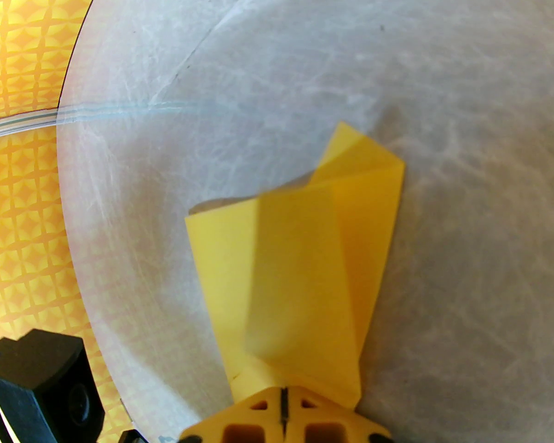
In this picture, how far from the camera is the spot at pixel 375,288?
About 2.4 inches
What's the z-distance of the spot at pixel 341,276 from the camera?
About 2.6 inches
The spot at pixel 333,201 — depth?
About 2.6 inches
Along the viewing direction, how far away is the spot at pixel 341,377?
About 2.8 inches
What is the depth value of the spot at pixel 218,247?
About 4.0 inches
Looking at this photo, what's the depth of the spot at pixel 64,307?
About 21.9 inches
